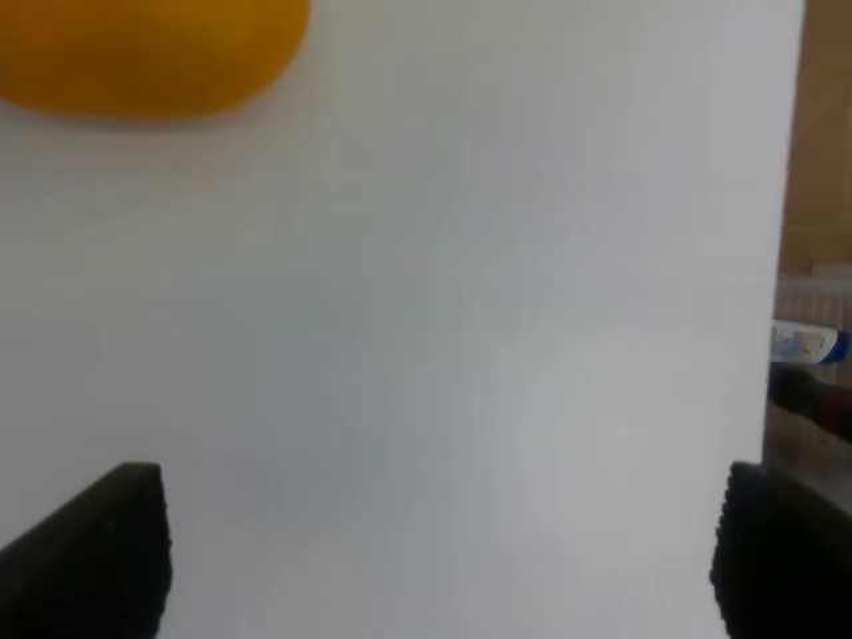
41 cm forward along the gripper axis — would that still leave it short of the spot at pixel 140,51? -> No.
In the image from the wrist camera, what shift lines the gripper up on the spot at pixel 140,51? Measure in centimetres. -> left: 9.5 / up: 5.1
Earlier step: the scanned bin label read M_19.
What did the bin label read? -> The bin label read M_19.
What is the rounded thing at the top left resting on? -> It is resting on a plain white surface.
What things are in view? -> Rounded orange-yellow object, white surface, white tube with blue end, dark red and black object, black gripper fingers
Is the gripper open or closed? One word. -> Open
